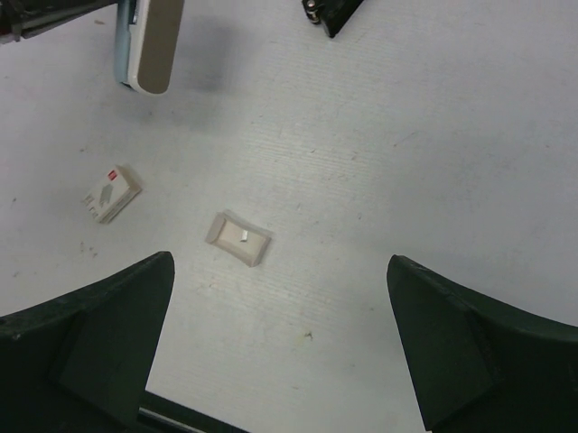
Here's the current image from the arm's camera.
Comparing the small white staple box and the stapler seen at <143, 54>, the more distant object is the small white staple box.
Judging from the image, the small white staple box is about two inches long.
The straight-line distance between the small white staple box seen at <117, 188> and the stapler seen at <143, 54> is six inches.
